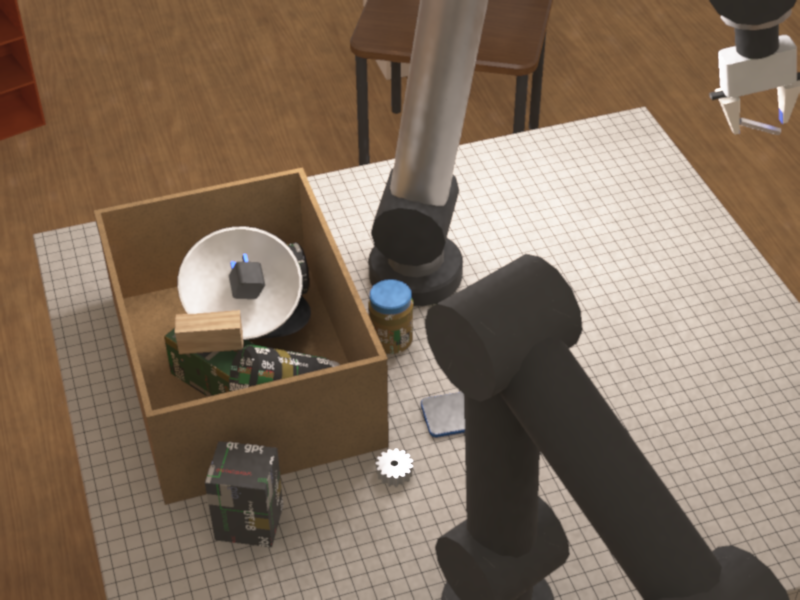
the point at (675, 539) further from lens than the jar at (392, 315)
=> No
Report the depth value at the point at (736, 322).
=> Around 1.94 meters.
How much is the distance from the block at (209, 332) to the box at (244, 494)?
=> It comes to 0.24 meters.
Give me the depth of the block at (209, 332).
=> Approximately 1.72 meters.
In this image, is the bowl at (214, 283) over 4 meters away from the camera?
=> No
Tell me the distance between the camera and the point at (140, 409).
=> Looks like 1.83 meters.
